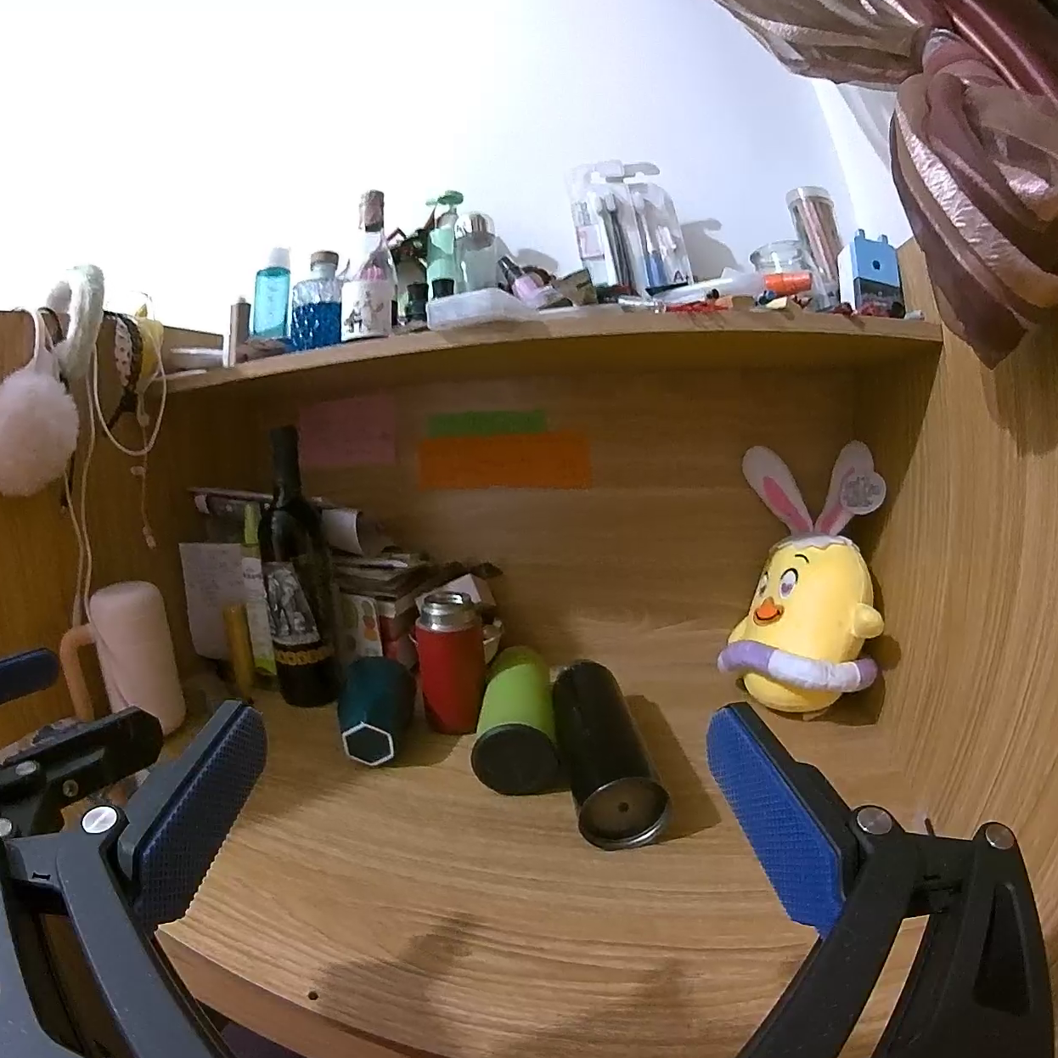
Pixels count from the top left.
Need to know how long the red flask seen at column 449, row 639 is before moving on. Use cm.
about 13.4 cm
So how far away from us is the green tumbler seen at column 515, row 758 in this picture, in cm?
about 36.9 cm
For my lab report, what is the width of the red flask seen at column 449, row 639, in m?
about 0.058 m
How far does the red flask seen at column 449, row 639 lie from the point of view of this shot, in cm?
about 45.1 cm
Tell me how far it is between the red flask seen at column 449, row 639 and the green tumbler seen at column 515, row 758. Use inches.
about 4.9 in
